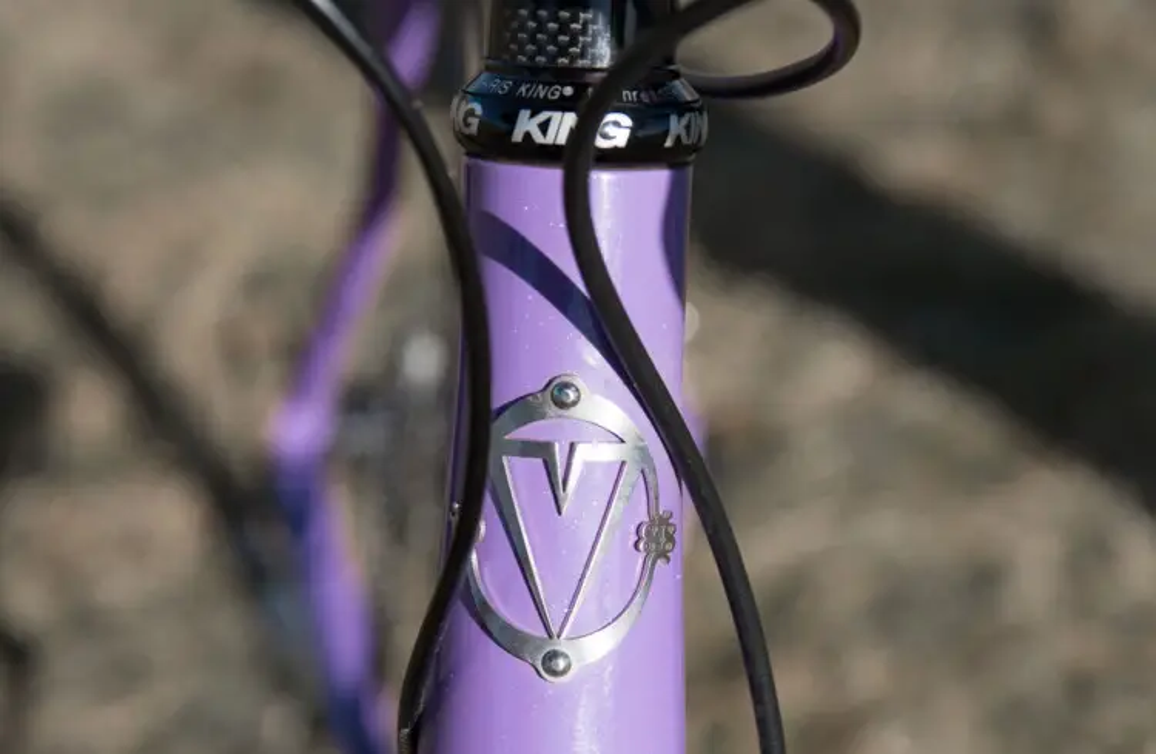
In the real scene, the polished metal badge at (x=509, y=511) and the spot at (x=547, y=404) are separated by 20 mm, point to point.
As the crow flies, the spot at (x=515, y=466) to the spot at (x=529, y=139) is 57 mm.
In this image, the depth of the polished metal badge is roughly 410 mm.
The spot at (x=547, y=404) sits 406 mm from the camera.
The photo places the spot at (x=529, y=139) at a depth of 391 mm.
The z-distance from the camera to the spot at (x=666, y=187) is 403 mm.
